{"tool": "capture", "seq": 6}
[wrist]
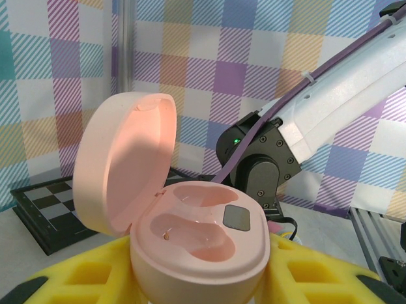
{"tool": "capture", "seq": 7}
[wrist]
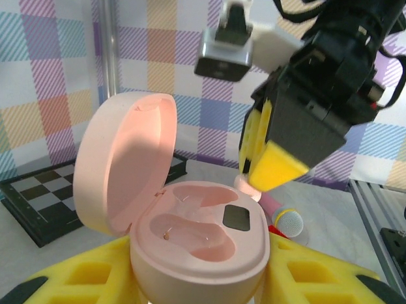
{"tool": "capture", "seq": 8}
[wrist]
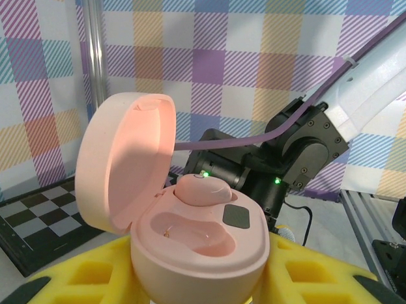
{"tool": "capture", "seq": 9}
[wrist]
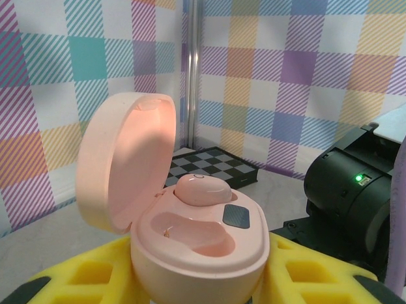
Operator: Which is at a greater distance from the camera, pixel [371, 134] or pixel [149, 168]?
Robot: pixel [371, 134]
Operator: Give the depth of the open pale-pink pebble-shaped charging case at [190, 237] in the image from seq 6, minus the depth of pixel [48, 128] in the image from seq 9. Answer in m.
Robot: -0.431
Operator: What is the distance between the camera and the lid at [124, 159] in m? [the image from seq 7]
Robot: 0.081
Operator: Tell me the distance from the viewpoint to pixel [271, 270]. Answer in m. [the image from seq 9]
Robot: 0.062
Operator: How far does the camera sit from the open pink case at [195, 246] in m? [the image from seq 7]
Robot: 0.067
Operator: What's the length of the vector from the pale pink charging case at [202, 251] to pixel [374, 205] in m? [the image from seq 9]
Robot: 0.137
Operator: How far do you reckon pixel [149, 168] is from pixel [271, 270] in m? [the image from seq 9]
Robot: 0.058
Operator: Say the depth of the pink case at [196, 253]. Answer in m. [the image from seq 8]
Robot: 0.060
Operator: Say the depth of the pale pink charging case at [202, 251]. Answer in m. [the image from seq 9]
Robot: 0.065
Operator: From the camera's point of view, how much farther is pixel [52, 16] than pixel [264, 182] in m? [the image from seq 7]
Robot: 0.394
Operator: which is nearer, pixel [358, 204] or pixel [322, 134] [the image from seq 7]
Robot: pixel [322, 134]
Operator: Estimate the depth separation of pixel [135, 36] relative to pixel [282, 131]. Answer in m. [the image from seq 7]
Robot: 0.571
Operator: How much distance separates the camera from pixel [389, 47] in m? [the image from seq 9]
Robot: 0.608
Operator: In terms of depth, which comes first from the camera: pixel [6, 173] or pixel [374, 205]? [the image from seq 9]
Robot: pixel [374, 205]
